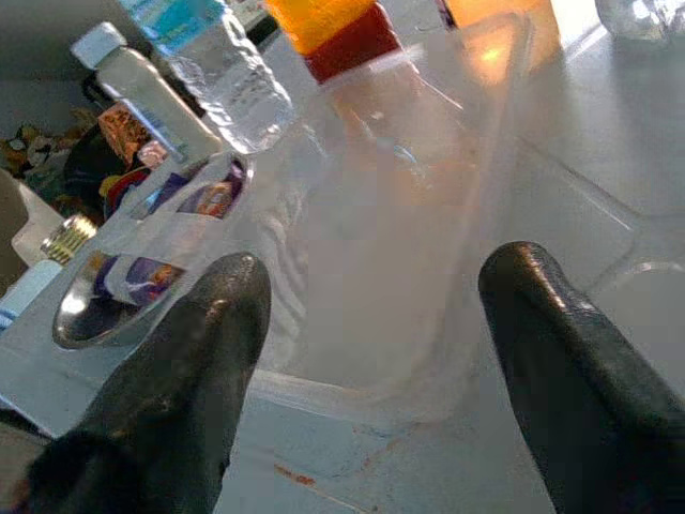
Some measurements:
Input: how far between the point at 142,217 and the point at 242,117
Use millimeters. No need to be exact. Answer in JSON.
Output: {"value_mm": 102}
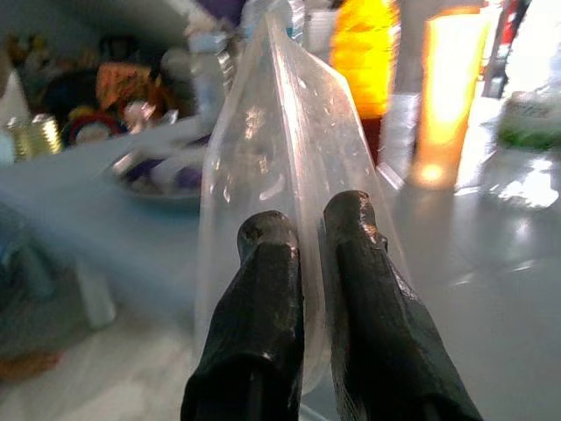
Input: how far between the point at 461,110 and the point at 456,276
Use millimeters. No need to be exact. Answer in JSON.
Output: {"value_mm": 173}
